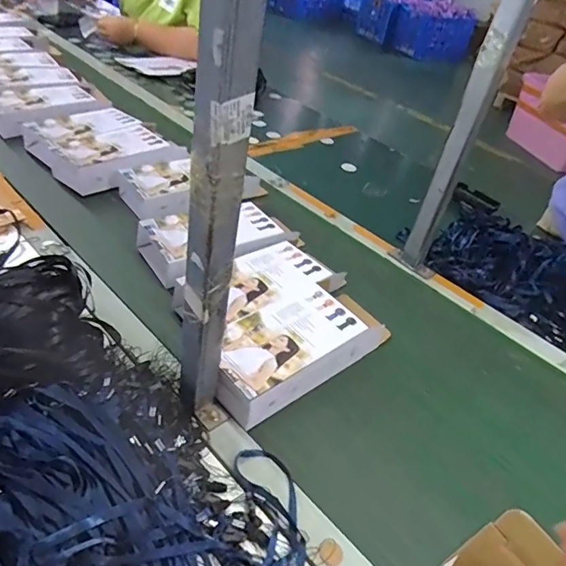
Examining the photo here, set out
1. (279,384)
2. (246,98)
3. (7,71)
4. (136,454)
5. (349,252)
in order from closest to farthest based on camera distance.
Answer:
(246,98) < (136,454) < (279,384) < (349,252) < (7,71)

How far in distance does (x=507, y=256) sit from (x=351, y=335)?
1.338ft

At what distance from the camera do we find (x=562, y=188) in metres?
0.943

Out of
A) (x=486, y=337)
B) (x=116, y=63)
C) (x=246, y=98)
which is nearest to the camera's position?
(x=246, y=98)

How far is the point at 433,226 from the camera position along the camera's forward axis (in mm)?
732

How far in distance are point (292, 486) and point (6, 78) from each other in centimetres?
100.4

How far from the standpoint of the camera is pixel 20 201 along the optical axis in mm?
757

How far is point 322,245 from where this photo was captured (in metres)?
0.843

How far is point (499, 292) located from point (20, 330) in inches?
26.15

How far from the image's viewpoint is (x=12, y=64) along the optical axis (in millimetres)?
1058

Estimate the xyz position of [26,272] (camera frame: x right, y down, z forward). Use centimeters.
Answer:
(-28.0, -1.2, 52.2)

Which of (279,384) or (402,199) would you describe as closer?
(279,384)

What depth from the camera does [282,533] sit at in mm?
424

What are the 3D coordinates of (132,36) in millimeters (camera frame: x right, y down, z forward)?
(-453, -741, 1436)

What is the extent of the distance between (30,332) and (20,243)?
242 millimetres

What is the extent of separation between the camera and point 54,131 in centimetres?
85.6

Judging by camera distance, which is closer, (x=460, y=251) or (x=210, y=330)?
(x=210, y=330)

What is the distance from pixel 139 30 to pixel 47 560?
1.436m

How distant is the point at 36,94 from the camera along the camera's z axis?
94.0 cm

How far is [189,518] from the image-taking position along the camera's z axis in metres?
0.407

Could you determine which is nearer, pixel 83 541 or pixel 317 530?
pixel 83 541

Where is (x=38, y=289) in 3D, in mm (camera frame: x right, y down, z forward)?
(-261, 7, 510)

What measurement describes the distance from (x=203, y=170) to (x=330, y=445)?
50.5cm
